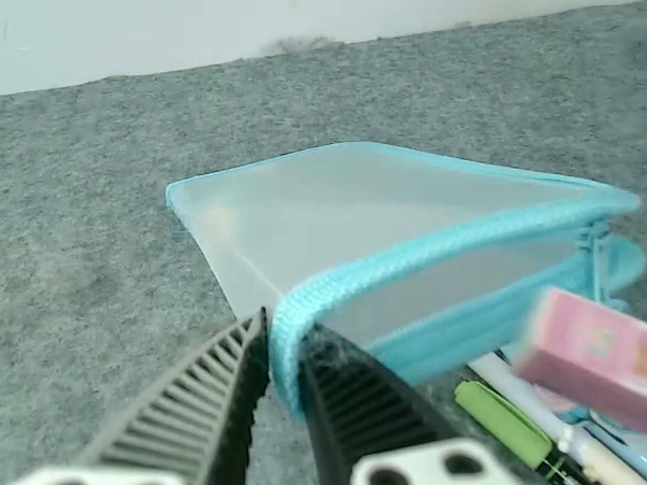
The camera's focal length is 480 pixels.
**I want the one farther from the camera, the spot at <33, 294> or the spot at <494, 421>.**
the spot at <33, 294>

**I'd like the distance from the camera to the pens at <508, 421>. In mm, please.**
around 205 mm

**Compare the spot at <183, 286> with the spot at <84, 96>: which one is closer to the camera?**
the spot at <183, 286>

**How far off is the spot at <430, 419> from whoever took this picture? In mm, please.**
around 86 mm

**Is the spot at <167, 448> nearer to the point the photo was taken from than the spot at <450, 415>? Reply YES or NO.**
YES

